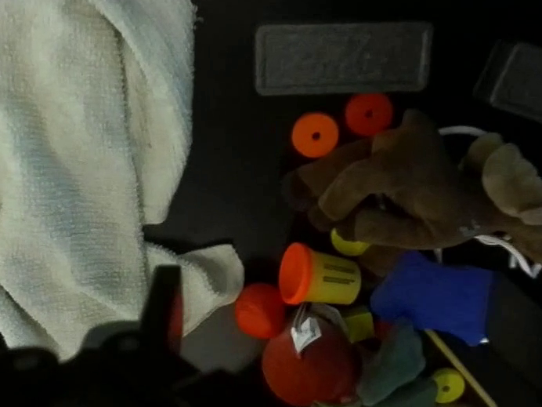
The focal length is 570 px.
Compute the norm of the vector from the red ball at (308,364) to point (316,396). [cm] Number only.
3
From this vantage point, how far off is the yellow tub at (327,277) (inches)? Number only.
18
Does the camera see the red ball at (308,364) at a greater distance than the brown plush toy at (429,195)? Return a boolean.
True
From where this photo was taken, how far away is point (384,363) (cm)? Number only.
48
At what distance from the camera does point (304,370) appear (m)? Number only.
0.47
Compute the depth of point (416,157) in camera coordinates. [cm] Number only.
40
